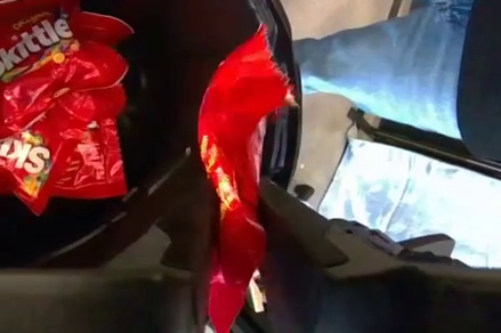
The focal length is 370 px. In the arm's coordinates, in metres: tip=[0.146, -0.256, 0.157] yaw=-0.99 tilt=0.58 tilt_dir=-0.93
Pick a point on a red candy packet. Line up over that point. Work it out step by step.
Red candy packet: at (233, 152)
Going straight down, the gripper lands at: (103, 112)
Offset right in the image ≈ -0.010 m (as if seen from straight overhead; perspective puts the point's pixel right of the landing spot)
Offset up in the image ≈ 0.020 m (as if seen from straight overhead; perspective puts the point's pixel below the landing spot)
Image right, in the arm's axes = (cos(yaw), sin(yaw)) = (cos(-0.99), sin(-0.99)) = (0.549, -0.836)
Image up, in the arm's axes = (-sin(yaw), cos(yaw)) = (0.836, 0.549)
Move = offset right · image right + offset up · image up = -0.010 · (0.549, -0.836) + 0.020 · (0.836, 0.549) = (0.011, 0.019) m
Target = tip + move = (0.146, -0.256) + (0.011, 0.019) = (0.157, -0.237) m
Length of the move = √(0.011² + 0.019²) = 0.022 m
Lined up to begin with (within 0.02 m)? 0.022 ≥ 0.02, so no
